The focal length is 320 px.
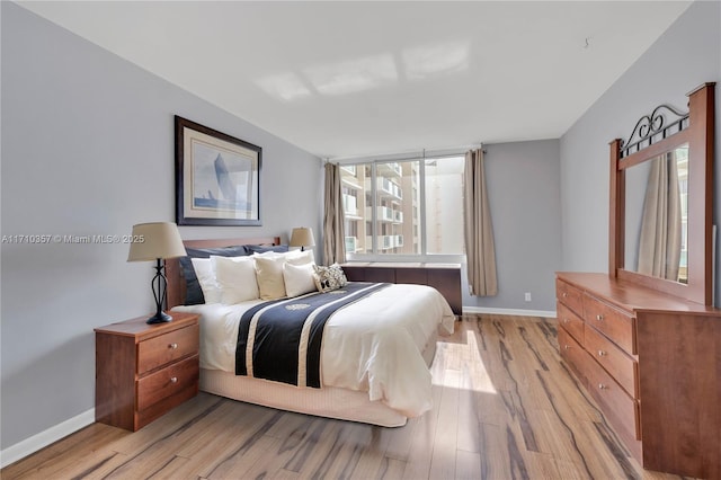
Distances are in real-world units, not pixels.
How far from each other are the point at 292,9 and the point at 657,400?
2.80 meters

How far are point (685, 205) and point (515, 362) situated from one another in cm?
178

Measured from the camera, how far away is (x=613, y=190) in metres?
2.70

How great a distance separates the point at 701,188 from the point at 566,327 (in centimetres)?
148

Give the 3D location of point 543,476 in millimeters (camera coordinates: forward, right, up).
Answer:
(1556, 892, -1150)

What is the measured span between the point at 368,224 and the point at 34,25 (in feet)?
14.0

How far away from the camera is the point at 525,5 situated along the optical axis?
181 centimetres

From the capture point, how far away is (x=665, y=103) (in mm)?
2090

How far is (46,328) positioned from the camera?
189 cm

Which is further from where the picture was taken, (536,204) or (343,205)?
(343,205)

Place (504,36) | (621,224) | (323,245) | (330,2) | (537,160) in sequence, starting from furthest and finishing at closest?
(323,245)
(537,160)
(621,224)
(504,36)
(330,2)

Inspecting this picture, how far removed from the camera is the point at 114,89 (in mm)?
2258

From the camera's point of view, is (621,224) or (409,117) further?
(409,117)

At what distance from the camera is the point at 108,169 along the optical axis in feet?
7.30

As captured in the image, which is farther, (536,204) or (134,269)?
(536,204)

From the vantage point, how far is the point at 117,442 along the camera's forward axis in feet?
6.17

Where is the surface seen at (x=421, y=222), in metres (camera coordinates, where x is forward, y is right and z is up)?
(5.08, 0.98, 0.28)

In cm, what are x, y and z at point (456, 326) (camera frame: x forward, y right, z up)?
(411, 124, -111)

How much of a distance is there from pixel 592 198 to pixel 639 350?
2249 millimetres

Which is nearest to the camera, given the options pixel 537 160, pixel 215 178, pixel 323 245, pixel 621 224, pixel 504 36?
pixel 504 36

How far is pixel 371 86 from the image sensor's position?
276 cm

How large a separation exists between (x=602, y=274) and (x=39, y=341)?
4.16 m

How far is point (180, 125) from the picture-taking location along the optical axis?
274 centimetres
